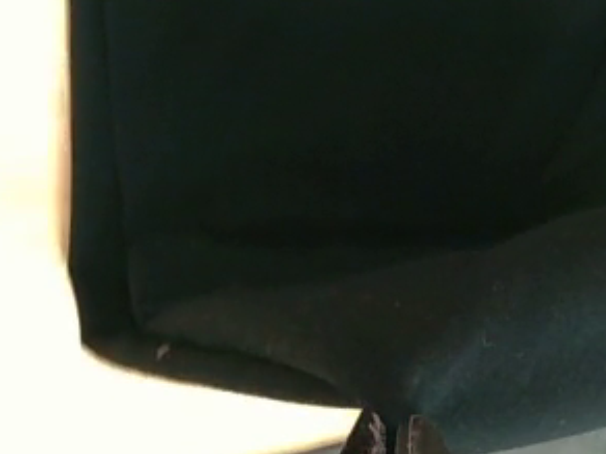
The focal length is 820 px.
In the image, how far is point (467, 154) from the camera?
346mm

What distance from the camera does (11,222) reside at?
0.970 ft

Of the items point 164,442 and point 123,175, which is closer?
point 123,175

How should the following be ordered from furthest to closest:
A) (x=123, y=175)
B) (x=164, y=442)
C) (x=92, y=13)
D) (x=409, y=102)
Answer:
(x=164, y=442) > (x=409, y=102) > (x=123, y=175) > (x=92, y=13)

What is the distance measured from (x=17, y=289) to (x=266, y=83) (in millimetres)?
118

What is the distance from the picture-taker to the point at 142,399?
369 millimetres

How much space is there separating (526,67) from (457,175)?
0.174ft

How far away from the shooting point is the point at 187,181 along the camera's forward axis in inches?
12.06

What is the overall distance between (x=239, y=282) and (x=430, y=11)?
124 millimetres

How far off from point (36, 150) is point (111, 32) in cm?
4.8

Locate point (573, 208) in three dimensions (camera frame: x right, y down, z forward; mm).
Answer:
(130, -9, 383)

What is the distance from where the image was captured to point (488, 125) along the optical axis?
0.342m

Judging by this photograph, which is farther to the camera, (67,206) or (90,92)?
(67,206)

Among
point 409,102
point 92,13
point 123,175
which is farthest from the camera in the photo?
point 409,102

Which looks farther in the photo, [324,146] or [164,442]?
[164,442]

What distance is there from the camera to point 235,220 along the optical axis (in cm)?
32.2

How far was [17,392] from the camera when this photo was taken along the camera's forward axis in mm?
340

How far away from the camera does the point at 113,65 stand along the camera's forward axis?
0.272m

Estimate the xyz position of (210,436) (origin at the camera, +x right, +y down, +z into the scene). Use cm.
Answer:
(-4.5, 10.3, 40.0)

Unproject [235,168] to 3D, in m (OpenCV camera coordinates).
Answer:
(-0.024, -0.021, 0.310)

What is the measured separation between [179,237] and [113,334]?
0.167 ft

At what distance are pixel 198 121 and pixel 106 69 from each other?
35 mm

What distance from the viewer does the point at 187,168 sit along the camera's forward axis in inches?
11.96
